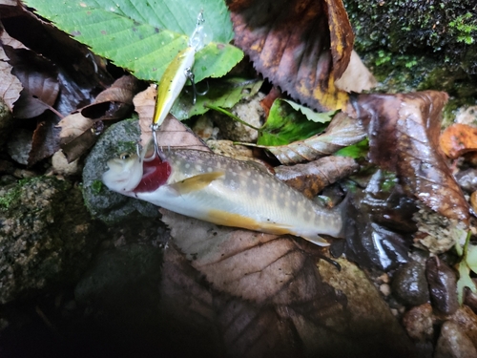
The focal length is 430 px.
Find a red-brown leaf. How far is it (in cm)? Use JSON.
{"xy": [412, 146], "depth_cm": 30.9}
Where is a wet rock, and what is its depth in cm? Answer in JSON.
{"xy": [98, 165], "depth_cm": 29.4}
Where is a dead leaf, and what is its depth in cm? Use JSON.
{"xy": [245, 261], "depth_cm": 28.1}
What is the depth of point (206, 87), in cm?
33.7
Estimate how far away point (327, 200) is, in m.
0.33
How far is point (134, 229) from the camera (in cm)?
28.5
